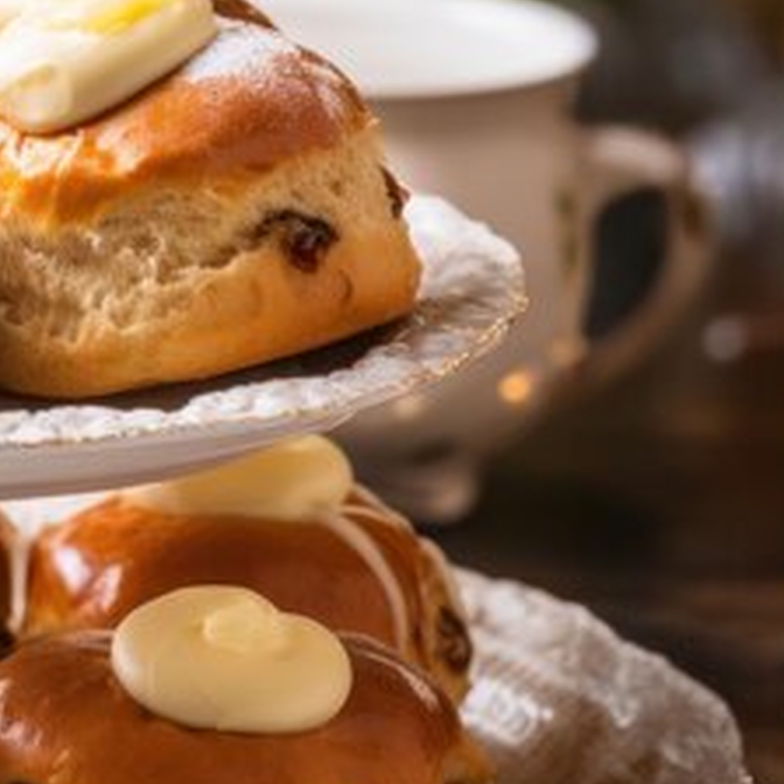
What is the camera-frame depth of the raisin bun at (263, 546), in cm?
89.4
